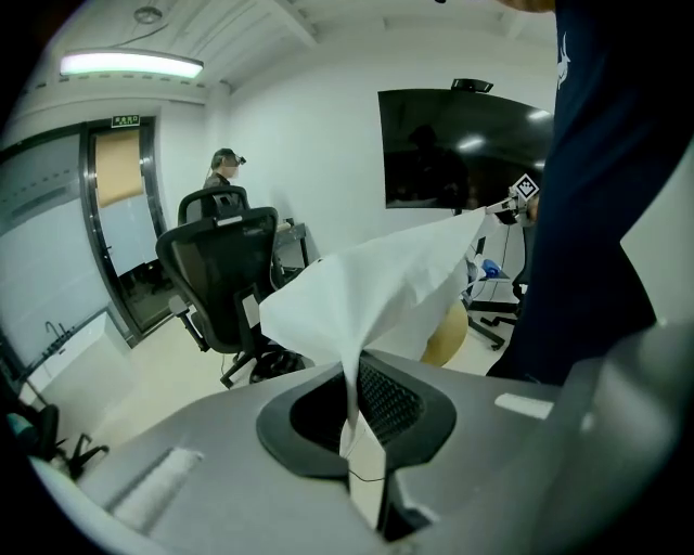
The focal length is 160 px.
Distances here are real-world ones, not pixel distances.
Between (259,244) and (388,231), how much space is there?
1085 mm

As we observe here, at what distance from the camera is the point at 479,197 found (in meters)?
0.745

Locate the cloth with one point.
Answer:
(380,283)

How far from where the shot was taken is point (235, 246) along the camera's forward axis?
0.606 metres

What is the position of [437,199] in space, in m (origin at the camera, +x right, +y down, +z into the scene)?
(0.507, -0.417, 0.828)

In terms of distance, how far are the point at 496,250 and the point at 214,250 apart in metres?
1.887

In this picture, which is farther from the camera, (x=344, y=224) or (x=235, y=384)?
(x=344, y=224)

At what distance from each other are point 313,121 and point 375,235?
1249 millimetres

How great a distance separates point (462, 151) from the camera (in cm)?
66.4

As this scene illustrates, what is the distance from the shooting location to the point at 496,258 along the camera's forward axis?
1.149 metres

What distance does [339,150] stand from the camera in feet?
4.115

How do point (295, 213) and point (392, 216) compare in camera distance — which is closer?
point (392, 216)

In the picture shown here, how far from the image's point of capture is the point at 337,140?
1.219 metres

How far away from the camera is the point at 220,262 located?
1.877 feet

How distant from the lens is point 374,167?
1233 millimetres

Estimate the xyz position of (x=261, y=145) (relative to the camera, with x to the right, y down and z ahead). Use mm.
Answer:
(-971, -1418, 1428)

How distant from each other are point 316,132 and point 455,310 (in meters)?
1.746

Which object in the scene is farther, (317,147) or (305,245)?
(305,245)
